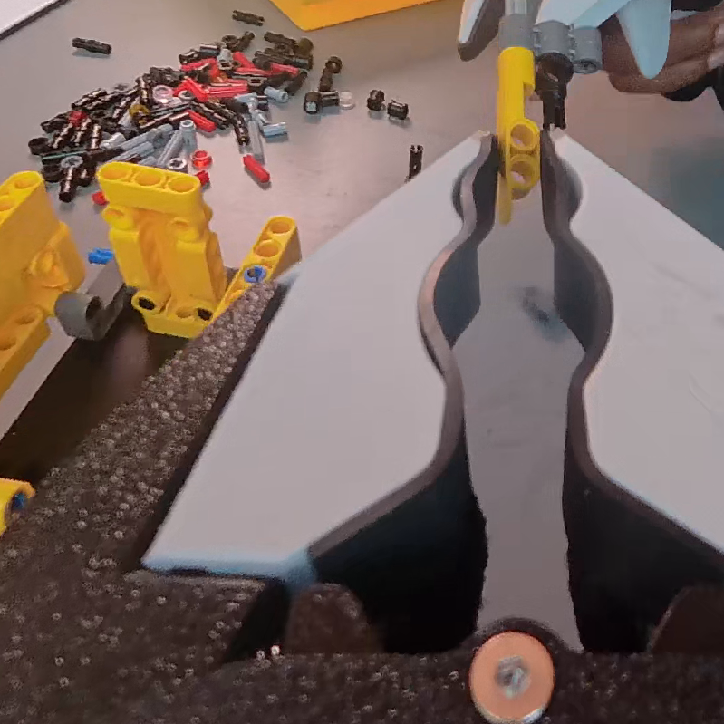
1. Would you say the small yellow beam at (514, 99) is behind pixel (272, 551), depth-wise, from the camera's view? Format: JSON
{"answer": true}
2. Tell me how far into the scene pixel (251, 345) sits, measured from the camera. I need it in centimetres. No need to be exact. Format: JSON
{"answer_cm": 9}
3. What's the distance to pixel (676, 24) from the camera position? I need it in centimetres. No need to be exact. Format: JSON
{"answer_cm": 25}
